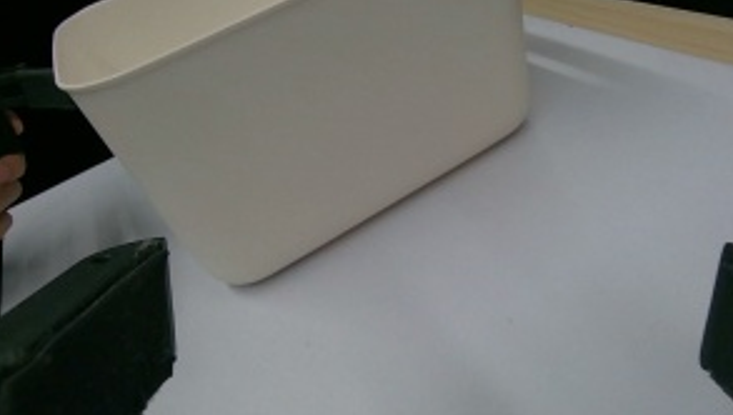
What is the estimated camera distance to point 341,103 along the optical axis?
0.285 m

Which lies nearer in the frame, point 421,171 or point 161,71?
point 161,71

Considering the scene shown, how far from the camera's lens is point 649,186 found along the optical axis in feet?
0.959

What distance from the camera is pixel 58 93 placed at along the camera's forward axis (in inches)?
13.19

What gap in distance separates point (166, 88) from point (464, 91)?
16.6 centimetres

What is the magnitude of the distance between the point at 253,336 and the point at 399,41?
177mm

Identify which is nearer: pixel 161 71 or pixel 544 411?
pixel 544 411

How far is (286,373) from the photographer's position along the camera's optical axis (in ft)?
0.900

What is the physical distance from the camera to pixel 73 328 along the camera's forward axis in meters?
0.064

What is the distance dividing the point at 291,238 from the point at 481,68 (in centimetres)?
14.9

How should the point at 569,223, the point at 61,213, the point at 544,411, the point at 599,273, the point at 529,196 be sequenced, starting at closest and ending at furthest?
the point at 544,411
the point at 599,273
the point at 569,223
the point at 529,196
the point at 61,213

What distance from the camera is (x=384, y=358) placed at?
262 millimetres

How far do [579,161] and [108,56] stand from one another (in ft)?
1.052

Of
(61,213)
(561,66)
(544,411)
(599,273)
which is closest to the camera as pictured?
(544,411)

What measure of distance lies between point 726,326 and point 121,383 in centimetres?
8.2

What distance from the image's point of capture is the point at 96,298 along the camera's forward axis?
0.223 ft

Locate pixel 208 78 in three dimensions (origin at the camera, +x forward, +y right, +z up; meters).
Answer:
(0.249, -0.071, 0.058)

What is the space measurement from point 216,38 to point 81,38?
0.178 m

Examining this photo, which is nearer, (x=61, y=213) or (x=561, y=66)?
(x=561, y=66)

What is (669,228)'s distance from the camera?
0.267 meters

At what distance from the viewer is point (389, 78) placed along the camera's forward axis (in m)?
0.291

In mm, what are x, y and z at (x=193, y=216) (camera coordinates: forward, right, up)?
(285, -89, -5)

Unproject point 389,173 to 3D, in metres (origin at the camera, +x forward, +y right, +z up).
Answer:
(0.322, 0.014, 0.020)
